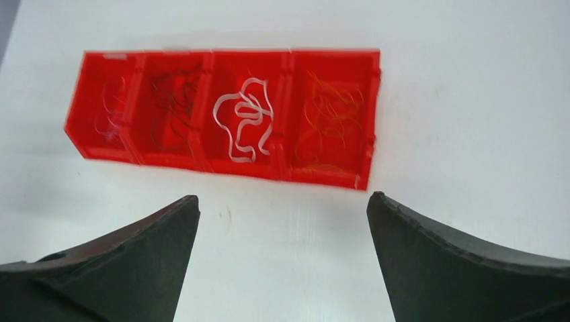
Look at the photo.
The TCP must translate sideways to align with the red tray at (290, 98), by 11 millimetres to the right.
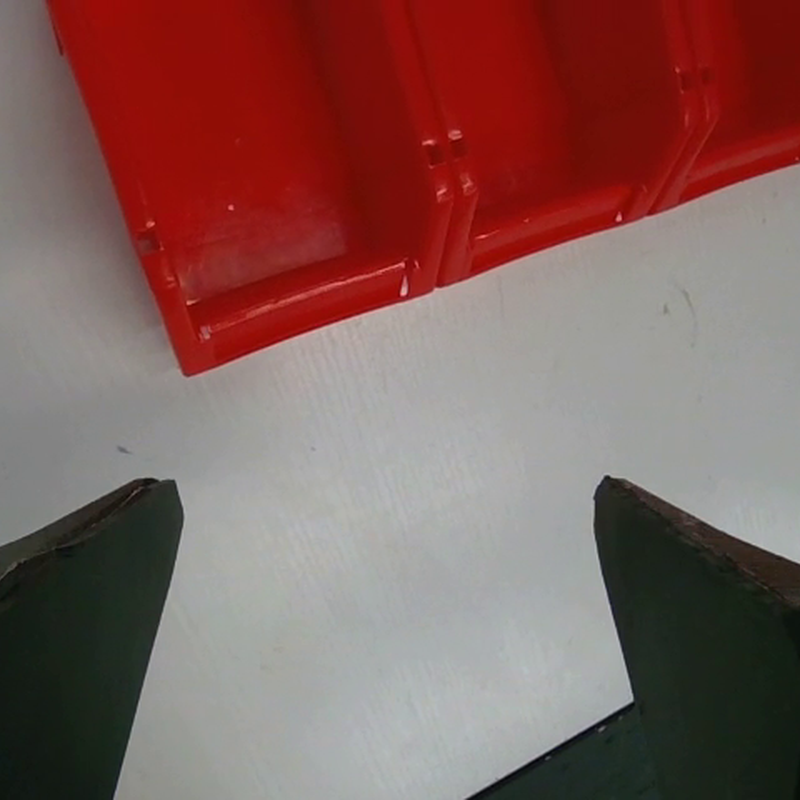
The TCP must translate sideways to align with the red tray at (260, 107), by 58 millimetres to the left.
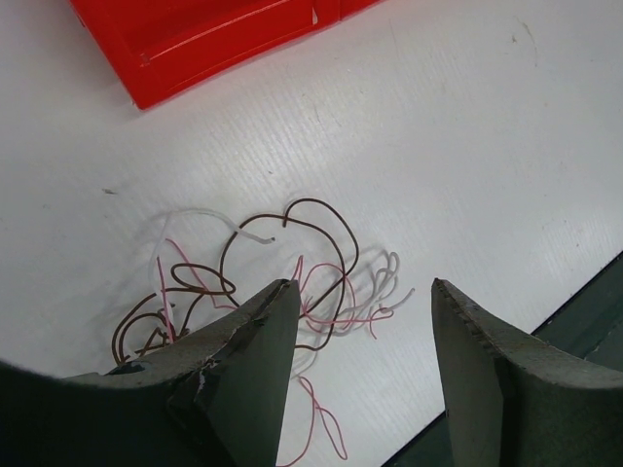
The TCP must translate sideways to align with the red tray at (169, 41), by 92 millimetres to the left.
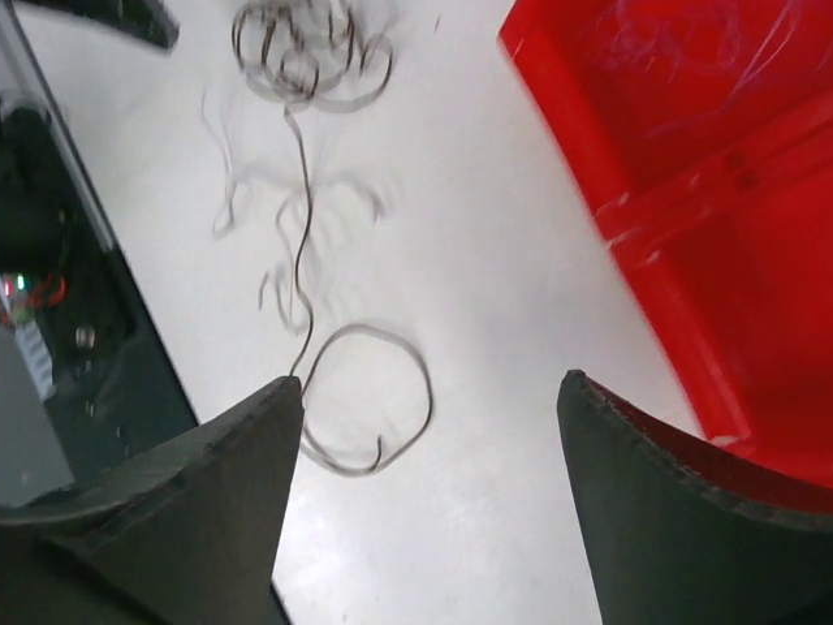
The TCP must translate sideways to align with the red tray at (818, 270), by 187 millimetres to the right.
